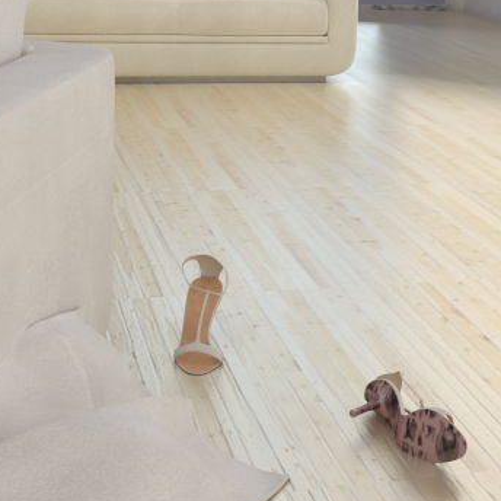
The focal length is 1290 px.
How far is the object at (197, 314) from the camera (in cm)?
236.9
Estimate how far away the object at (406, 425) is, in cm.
202.6
